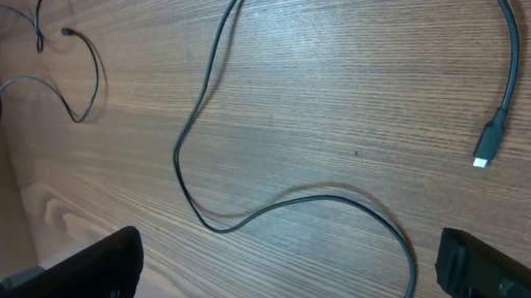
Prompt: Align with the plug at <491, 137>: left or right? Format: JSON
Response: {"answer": "right"}

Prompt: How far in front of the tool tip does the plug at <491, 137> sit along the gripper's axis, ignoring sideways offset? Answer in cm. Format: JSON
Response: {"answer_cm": 11.7}

